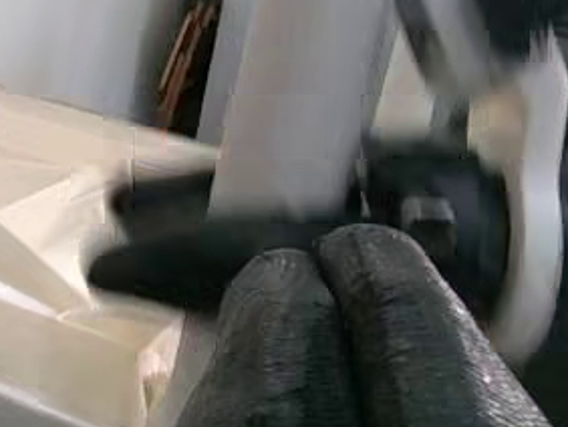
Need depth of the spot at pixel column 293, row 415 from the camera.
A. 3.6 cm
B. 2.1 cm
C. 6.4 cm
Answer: C
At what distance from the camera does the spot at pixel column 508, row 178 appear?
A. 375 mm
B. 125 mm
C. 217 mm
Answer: C
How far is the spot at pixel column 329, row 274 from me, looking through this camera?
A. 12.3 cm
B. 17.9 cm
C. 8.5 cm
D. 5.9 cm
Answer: C
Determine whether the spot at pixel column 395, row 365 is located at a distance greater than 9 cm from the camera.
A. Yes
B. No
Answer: B
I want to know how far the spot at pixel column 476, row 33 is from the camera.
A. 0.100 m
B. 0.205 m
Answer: B
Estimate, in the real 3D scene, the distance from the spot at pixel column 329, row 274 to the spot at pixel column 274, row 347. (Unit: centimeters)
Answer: 1.5 cm
